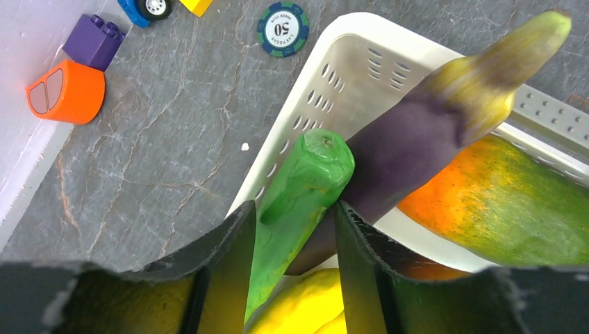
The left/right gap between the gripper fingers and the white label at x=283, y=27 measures 0.9 centimetres to the left.
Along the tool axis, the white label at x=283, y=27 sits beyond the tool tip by 14.0 centimetres.
